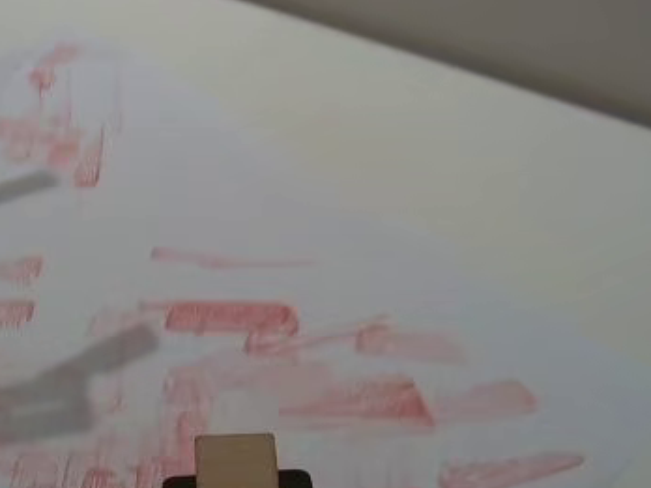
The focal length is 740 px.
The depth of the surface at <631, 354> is 24 centimeters.
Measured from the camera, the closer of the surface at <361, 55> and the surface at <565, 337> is the surface at <565, 337>.
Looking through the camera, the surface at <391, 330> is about 24 centimeters away.
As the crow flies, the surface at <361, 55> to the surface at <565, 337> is 16 centimeters.
